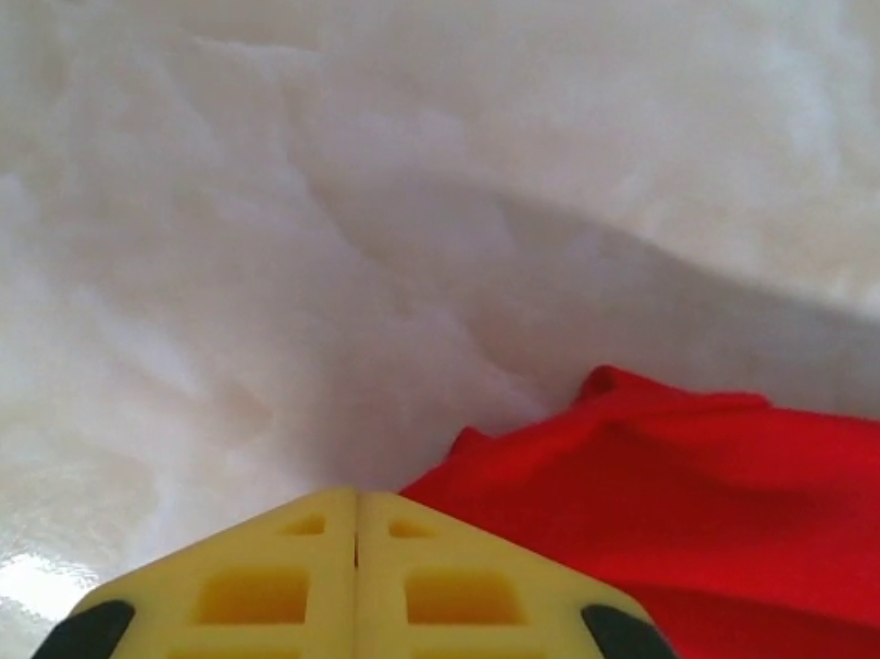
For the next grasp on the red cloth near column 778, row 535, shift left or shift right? right
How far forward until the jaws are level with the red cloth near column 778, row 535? 3.1 centimeters
